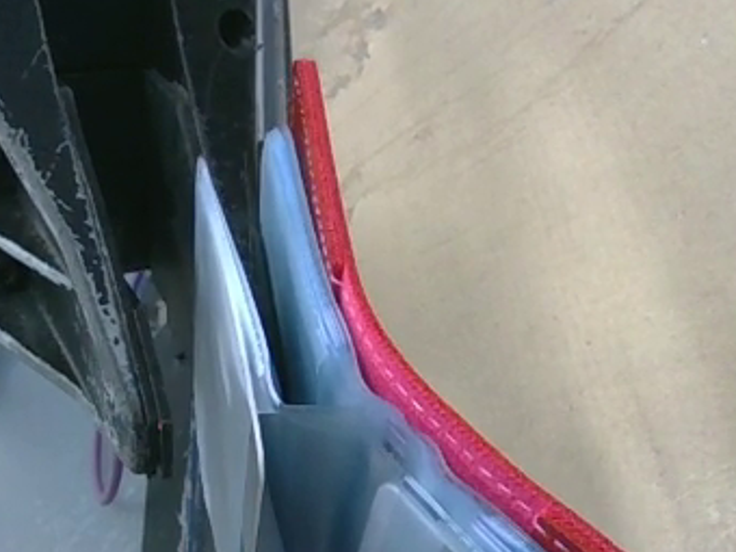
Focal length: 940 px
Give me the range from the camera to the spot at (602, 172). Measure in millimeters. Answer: The spot at (602, 172) sits about 340 millimeters away.
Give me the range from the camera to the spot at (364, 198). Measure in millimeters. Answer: The spot at (364, 198) sits about 470 millimeters away.
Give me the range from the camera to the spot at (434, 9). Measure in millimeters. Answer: The spot at (434, 9) sits about 491 millimeters away.
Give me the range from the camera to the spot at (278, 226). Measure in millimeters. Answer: The spot at (278, 226) sits about 151 millimeters away.
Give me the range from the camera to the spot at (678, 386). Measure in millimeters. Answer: The spot at (678, 386) sits about 275 millimeters away.
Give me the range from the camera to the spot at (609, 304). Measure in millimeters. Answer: The spot at (609, 304) sits about 310 millimeters away.
